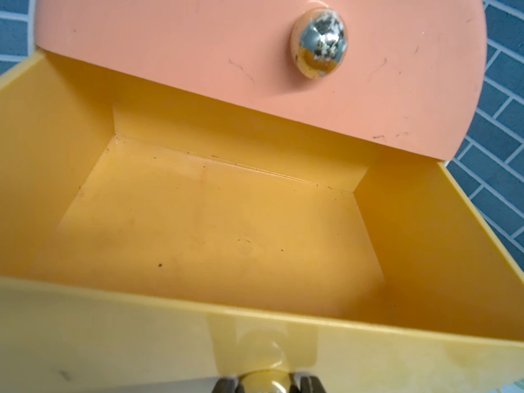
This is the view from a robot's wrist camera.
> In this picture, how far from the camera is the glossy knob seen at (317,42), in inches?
4 in
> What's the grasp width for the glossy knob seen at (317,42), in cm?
2 cm
